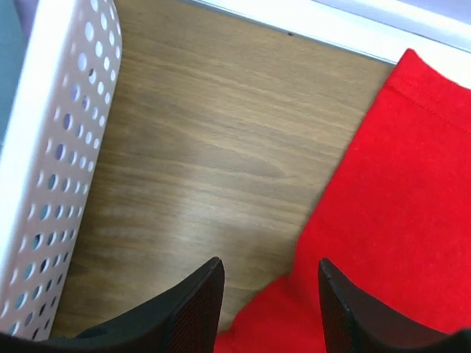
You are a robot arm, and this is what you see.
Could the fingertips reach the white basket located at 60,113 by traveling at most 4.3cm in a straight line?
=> No
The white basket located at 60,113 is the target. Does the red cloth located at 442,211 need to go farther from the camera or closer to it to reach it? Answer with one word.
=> closer
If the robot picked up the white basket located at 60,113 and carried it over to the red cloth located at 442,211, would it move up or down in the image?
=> down
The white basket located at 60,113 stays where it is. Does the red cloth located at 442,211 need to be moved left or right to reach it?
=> left
